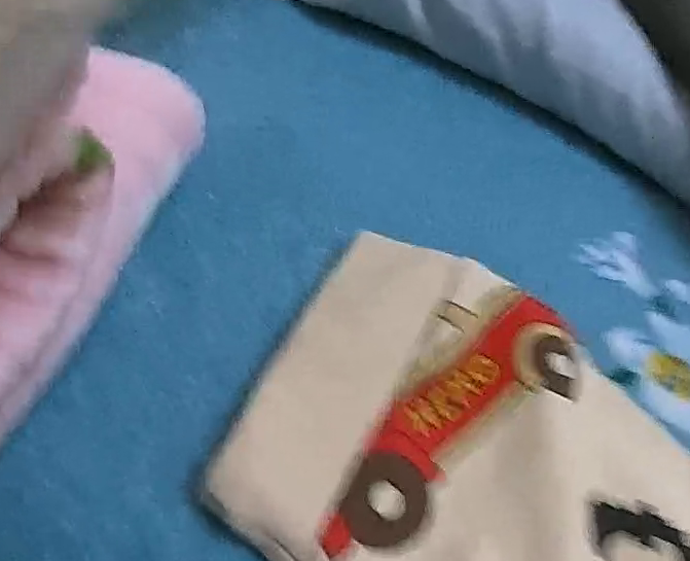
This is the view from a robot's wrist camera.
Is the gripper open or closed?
I can't tell, because no gripper jaws are clearly visible in the photo.
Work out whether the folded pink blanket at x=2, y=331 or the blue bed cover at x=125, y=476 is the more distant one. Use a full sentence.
In terms of distance to the camera, between the folded pink blanket at x=2, y=331 and the blue bed cover at x=125, y=476 the larger belongs to the blue bed cover.
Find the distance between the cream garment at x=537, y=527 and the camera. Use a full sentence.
The cream garment at x=537, y=527 is at a depth of 14.6 cm.
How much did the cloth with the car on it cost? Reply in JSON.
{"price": null, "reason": "can't tell from the photo"}
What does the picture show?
A folded cream cloth with a red car print lies on a blue cover with white flowers, with a fuzzy pink fabric item at the left and a pale, pillow-like item at the top right.
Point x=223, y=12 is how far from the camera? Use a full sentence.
Relative to the camera, point x=223, y=12 sits at a depth of 25.7 cm.
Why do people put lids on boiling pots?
A lid traps heat and steam, so the water boils faster.
